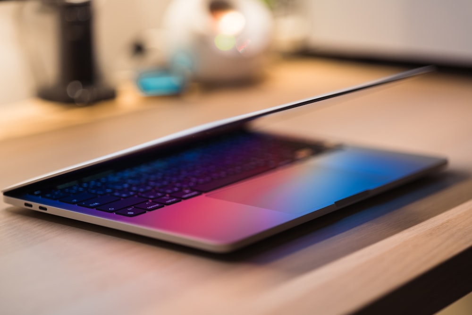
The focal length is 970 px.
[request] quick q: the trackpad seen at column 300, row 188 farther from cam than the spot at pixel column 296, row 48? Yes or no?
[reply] no
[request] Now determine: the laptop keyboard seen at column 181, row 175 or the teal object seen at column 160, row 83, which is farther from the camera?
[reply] teal object
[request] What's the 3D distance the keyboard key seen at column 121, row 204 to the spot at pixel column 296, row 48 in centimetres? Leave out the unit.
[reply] 88.1
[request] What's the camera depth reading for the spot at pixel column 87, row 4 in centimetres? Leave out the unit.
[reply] 122.0
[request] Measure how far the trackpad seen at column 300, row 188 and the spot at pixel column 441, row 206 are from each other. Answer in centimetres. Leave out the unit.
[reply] 11.8
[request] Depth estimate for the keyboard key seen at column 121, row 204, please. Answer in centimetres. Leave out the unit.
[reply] 75.4
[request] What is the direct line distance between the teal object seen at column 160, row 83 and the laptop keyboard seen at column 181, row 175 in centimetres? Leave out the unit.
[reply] 47.1
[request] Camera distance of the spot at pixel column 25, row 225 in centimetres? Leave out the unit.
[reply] 76.4
